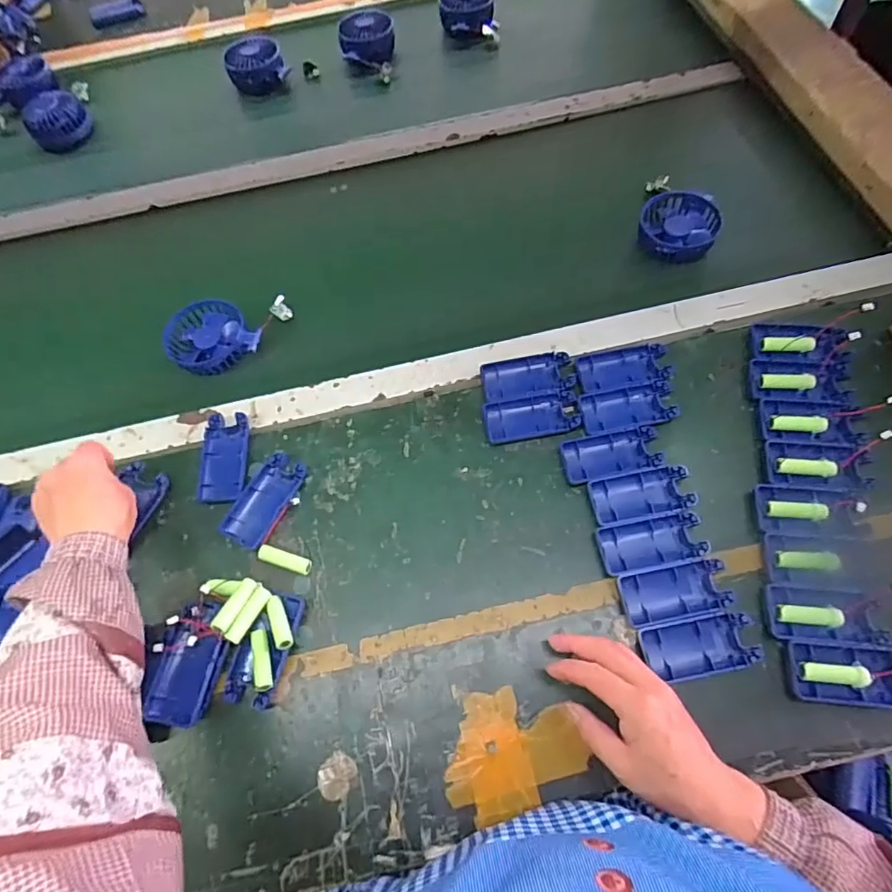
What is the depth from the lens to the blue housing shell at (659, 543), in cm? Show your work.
Edges: (597, 548), (698, 524)
Physical span across the line of sight ≈ 9.5 cm
Span in pixels = sqrt((698 - 597)^2 + (548 - 524)^2) = 104 px
Focal length ≈ 540 px
Distance = focal length * physical span / span in pixels = 540 * 9.5 / 104 = 49.3 cm
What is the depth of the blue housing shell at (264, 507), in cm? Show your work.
Edges: (293, 461), (235, 542)
Physical span across the line of sight ≈ 9.8 cm
Span in pixels = sqrt((293 - 235)^2 + (542 - 461)^2) = 100 px
Distance = focal length * physical span / span in pixels = 540 * 9.8 / 100 = 52.9 cm
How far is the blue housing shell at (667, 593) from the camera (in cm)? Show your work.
Edges: (618, 593), (723, 567)
Physical span across the line of sight ≈ 9.4 cm
Span in pixels = sqrt((723 - 618)^2 + (593 - 567)^2) = 108 px
Distance = focal length * physical span / span in pixels = 540 * 9.4 / 108 = 47.0 cm
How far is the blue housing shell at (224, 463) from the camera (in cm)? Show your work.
Edges: (235, 412), (226, 503)
Physical span across the line of sight ≈ 9.3 cm
Span in pixels = sqrt((235 - 226)^2 + (503 - 412)^2) = 91 px
Distance = focal length * physical span / span in pixels = 540 * 9.3 / 91 = 55.2 cm
